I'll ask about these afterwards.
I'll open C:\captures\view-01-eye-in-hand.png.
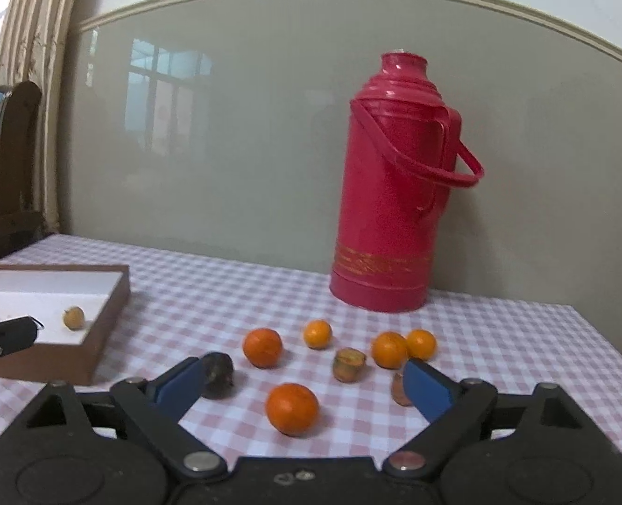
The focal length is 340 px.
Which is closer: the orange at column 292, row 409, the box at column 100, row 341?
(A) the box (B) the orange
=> B
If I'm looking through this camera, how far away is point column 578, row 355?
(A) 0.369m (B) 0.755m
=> A
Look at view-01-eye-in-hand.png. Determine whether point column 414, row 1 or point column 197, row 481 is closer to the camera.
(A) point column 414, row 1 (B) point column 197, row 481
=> B
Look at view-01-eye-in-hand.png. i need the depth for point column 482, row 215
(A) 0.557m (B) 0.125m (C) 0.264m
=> A
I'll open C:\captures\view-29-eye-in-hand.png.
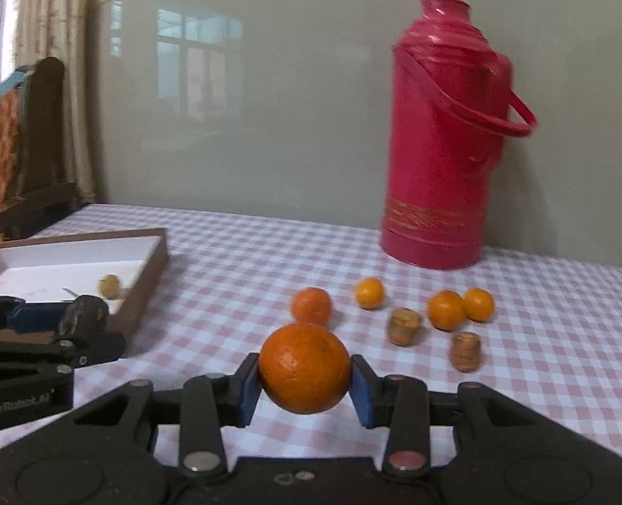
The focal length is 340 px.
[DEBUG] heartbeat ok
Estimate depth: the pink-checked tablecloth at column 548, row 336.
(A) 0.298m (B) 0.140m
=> A
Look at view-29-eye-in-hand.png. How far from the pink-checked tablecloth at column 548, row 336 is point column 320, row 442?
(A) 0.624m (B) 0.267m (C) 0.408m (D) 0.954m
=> B
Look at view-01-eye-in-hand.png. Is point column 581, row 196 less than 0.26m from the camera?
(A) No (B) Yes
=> A
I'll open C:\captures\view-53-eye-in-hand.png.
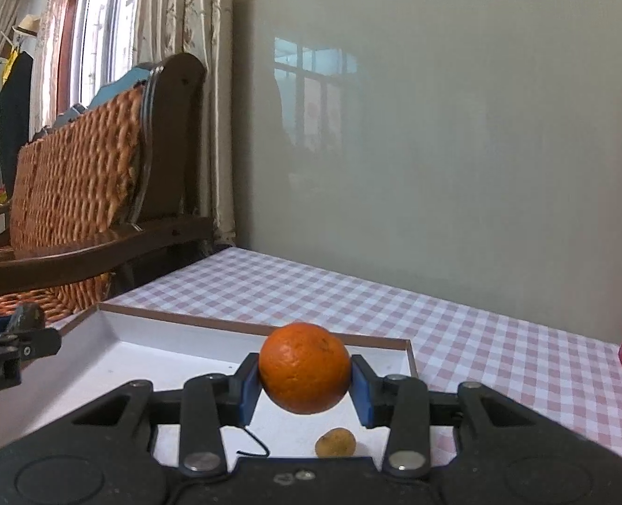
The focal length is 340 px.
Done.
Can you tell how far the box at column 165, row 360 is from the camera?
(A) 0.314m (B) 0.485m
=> A
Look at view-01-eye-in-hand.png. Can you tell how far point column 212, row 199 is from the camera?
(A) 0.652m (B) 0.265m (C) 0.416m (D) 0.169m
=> A
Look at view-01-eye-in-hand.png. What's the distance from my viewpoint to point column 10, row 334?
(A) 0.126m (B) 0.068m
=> A
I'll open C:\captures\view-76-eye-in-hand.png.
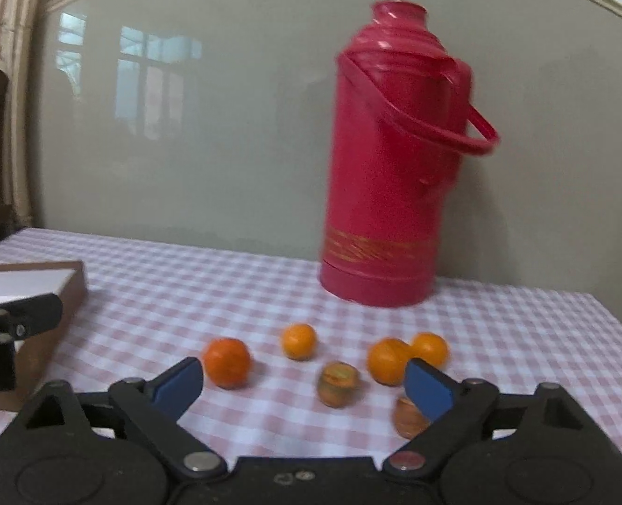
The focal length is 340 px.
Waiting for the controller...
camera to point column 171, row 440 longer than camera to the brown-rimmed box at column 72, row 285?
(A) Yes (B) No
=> B
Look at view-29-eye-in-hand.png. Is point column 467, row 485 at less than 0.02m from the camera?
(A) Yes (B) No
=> B
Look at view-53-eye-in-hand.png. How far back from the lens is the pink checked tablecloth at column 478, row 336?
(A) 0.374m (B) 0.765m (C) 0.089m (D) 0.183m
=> A
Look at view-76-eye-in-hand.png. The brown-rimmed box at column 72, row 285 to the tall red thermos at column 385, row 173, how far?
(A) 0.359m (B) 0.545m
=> A
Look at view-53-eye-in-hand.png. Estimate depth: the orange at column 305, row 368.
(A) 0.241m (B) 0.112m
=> B
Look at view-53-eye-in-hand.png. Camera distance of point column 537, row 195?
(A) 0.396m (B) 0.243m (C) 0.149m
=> A
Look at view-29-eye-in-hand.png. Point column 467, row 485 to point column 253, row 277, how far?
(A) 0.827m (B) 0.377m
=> B
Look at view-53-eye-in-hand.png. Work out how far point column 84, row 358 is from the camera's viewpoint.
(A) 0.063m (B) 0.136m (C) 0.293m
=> C
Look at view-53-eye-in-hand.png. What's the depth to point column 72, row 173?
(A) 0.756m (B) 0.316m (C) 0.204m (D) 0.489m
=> A
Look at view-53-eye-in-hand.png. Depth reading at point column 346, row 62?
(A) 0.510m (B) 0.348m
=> A
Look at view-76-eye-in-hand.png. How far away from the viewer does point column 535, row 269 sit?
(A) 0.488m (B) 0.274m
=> A
